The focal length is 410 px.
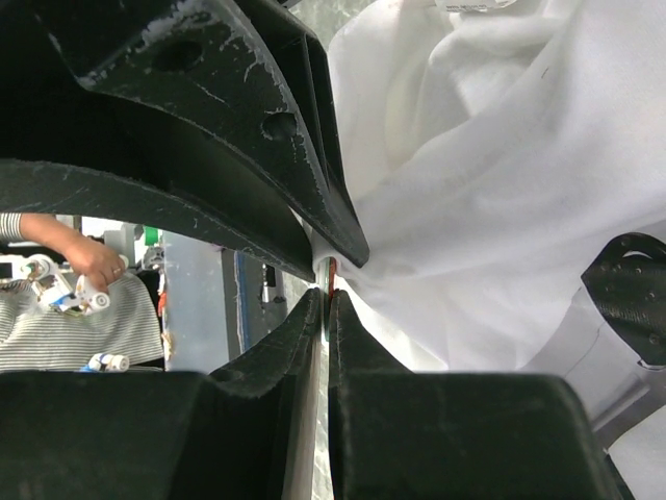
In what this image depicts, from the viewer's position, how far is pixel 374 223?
0.17 metres

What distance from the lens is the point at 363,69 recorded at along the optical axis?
210mm

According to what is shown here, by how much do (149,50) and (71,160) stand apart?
35 mm

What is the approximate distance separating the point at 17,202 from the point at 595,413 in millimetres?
177

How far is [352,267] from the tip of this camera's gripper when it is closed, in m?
0.02

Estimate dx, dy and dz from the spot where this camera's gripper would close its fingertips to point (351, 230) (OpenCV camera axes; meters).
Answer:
(0.009, -0.024, -0.009)

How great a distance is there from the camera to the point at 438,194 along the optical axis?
0.16 m

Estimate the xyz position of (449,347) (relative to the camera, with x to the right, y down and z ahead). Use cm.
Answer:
(4.8, 4.5, 18.3)

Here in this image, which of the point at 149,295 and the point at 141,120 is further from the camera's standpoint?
the point at 149,295

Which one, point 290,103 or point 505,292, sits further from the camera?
point 505,292

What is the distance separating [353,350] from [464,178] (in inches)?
3.55

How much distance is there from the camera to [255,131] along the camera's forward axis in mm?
88

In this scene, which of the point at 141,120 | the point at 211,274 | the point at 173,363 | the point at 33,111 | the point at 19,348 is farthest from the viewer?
the point at 19,348

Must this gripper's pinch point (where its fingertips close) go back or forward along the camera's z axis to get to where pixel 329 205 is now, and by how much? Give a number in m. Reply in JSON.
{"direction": "back", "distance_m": 0.027}

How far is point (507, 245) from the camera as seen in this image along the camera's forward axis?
14.6 cm

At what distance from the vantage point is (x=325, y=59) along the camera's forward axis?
0.398 feet

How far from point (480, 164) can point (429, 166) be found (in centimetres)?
2.1

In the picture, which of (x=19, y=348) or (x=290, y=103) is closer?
(x=290, y=103)

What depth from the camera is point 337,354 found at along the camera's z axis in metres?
0.09

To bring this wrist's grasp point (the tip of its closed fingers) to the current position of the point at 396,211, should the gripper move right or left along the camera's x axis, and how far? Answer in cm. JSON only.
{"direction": "right", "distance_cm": 2.8}

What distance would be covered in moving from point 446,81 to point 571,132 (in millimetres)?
70

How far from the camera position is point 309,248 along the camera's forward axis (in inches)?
6.10

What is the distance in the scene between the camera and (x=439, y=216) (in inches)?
6.13

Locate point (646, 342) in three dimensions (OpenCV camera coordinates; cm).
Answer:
(9.5, 3.0, 12.6)

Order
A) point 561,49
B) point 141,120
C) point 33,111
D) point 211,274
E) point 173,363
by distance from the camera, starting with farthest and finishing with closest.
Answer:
point 173,363, point 211,274, point 561,49, point 141,120, point 33,111

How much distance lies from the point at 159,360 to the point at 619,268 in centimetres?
95.7

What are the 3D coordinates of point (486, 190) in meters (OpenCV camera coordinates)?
(0.052, -0.020, 0.145)
